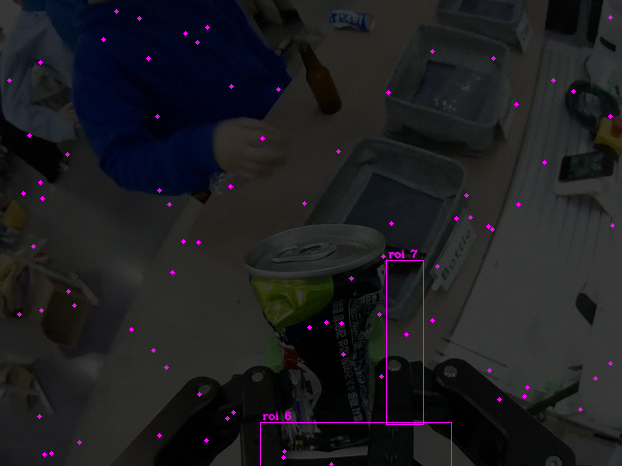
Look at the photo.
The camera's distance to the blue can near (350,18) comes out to 0.88 m.
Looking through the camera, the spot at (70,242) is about 2.45 m away.
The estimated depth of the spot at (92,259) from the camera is 2.26 m.
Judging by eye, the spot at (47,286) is 1.82 m from the camera.
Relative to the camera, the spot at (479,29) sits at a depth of 0.70 m.
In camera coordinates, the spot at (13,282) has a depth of 1.73 m.
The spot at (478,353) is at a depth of 0.61 m.
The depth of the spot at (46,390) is 1.99 m.
